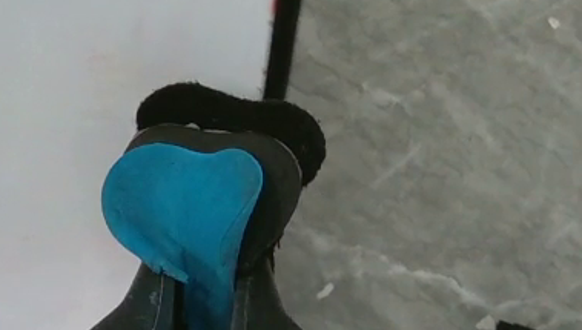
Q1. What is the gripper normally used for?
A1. It is used for grasping and holding objects.

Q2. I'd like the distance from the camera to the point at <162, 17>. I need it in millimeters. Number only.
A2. 264

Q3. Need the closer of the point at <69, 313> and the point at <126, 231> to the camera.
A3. point at <126, 231>

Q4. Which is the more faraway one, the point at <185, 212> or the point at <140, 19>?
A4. point at <140, 19>

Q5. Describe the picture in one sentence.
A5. A blue and dark grey gripper is in front of a fuzzy black object, above a white surface with a black edge and a grey marbled surface beside it.

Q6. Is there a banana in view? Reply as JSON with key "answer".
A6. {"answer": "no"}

